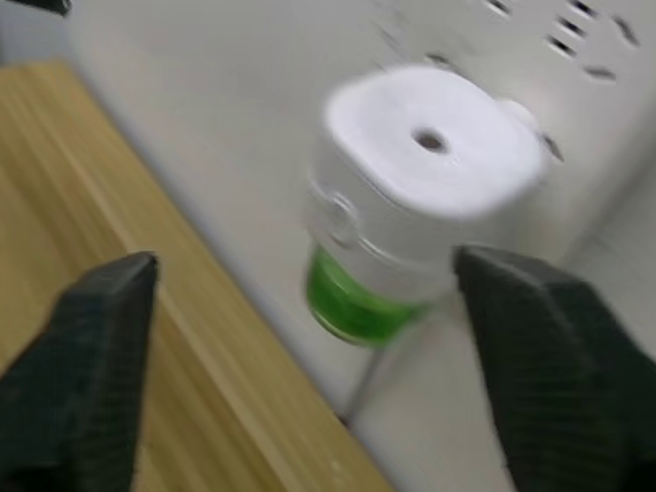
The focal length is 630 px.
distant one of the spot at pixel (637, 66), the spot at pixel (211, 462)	The spot at pixel (211, 462).
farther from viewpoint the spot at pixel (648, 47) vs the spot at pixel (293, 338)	The spot at pixel (293, 338).
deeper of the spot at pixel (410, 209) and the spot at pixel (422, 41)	The spot at pixel (422, 41).
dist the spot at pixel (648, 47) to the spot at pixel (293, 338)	305 millimetres.
